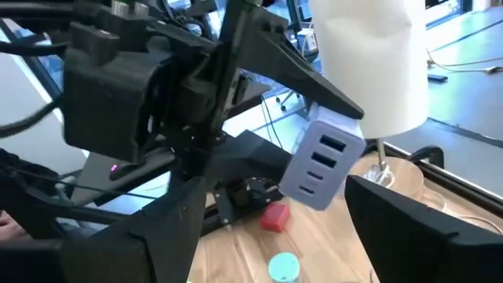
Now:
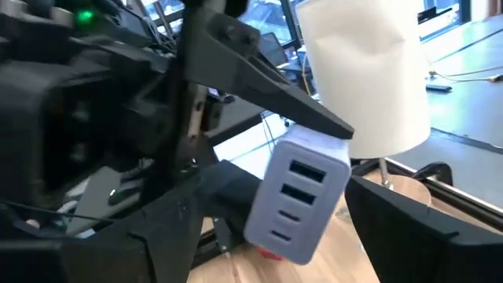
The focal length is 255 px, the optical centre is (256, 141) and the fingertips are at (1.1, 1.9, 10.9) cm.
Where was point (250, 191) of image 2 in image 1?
[277, 156]
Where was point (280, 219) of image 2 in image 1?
[308, 178]
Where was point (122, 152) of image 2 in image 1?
[171, 123]
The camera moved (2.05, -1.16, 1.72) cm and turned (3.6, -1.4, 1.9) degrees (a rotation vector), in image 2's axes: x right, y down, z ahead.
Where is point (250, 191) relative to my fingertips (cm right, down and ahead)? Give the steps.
Same point in image 1: (277, 156)
Lens distortion: small
Corrected for the turn = (277, 156) rotated by (-3.6, 1.4, -1.9) degrees = (284, 171)
Disparity in x = 284 - 250 = 34 px
Pixels from centre = 284 - 256 = 28 px
Depth = (focal length × move right - pixels from centre × move ahead) / disparity = (255 × 2.05 - 28 × 1.72) / 34 = (522.75 - 48.16) / 34 = 474.59 / 34 = 14.0 cm
Right of the camera = (x - centre x) × depth / focal length = (250 - 256) × 14.0 / 255 = -0.3 cm
Down from the camera = (y - centre y) × depth / focal length = (191 - 141) × 14.0 / 255 = 2.7 cm
Offset = (right, down, depth) - fingertips = (-0.3, 2.7, 14.0) - (1.1, 1.9, 10.9) = (-1.4, 0.8, 3.1) cm
Between the fingers? no
